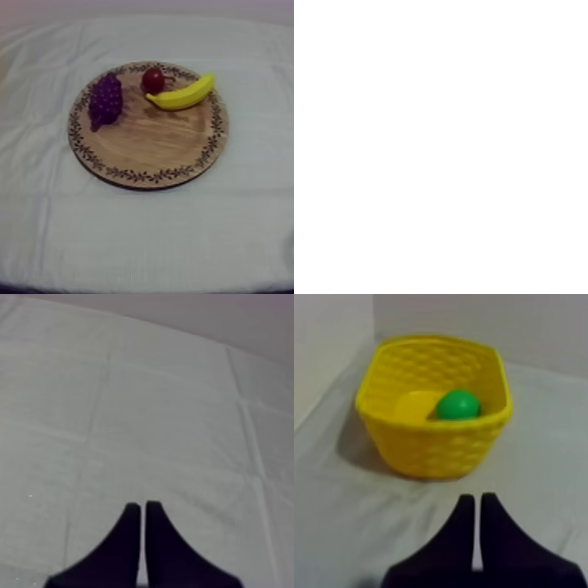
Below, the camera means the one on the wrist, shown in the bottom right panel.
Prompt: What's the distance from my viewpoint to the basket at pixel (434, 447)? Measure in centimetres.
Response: About 34.3 cm

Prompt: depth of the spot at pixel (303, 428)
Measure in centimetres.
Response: About 47.7 cm

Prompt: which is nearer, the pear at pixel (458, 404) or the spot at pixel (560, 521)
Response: The spot at pixel (560, 521)

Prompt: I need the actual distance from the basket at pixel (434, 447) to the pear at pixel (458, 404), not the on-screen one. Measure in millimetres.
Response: About 121 mm

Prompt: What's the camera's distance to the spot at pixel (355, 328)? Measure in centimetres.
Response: About 60.5 cm

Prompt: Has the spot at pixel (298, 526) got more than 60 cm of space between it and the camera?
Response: No

